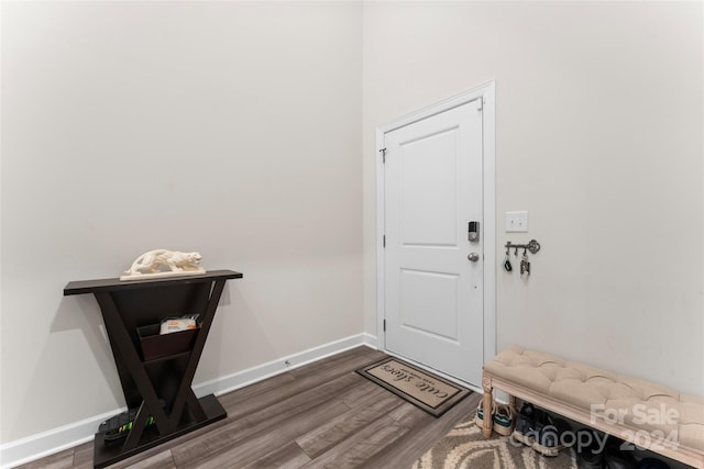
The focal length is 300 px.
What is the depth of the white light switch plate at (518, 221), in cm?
185.7
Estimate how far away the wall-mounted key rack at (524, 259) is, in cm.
183.2
